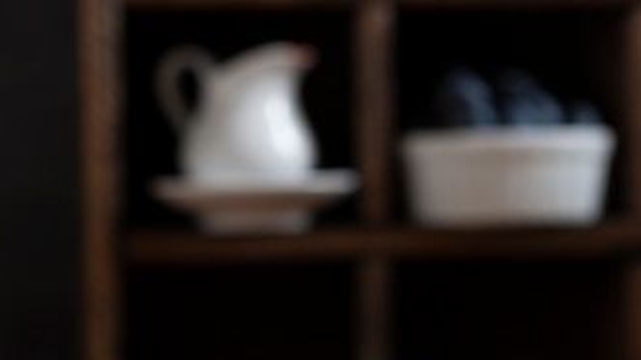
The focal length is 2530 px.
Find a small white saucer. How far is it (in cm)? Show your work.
Pixel: (255, 200)
Endpoints: (155, 196), (356, 188)
Span in the image = sqrt((356 - 155)**2 + (196 - 188)**2) = 201 px
Real span ~ 8.0 cm
Depth = focal length * real span / span in the image = 2530 * 8.0 / 201 = 100.7 cm
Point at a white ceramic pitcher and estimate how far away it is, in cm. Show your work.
Pixel: (239, 112)
Endpoints: (155, 79), (317, 145)
Span in the image = sqrt((317 - 155)**2 + (145 - 79)**2) = 175 px
Real span ~ 7.1 cm
Depth = focal length * real span / span in the image = 2530 * 7.1 / 175 = 102.6 cm
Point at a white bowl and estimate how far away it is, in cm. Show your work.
Pixel: (509, 175)
Endpoints: (407, 179), (608, 169)
Span in the image = sqrt((608 - 407)**2 + (179 - 169)**2) = 201 px
Real span ~ 8.0 cm
Depth = focal length * real span / span in the image = 2530 * 8.0 / 201 = 100.7 cm
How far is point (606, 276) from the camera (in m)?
1.058
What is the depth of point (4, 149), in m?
1.148
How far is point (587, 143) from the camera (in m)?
1.005
